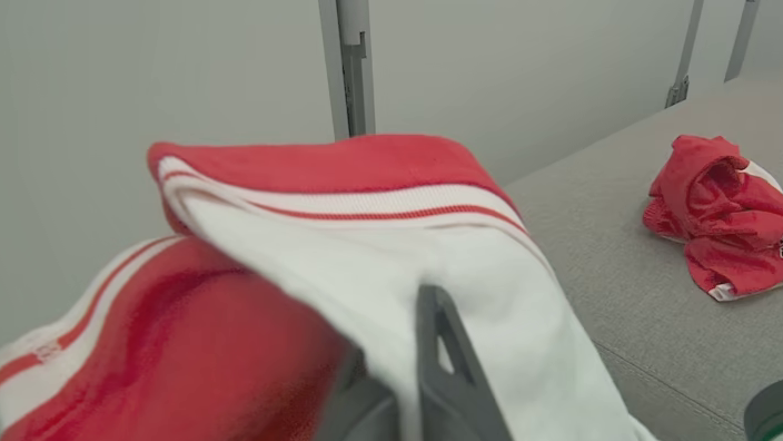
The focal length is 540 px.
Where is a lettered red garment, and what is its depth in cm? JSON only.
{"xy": [735, 216], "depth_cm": 46.4}
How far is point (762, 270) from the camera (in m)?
0.456
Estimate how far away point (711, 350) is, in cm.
42.1
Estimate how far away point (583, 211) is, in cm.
58.9
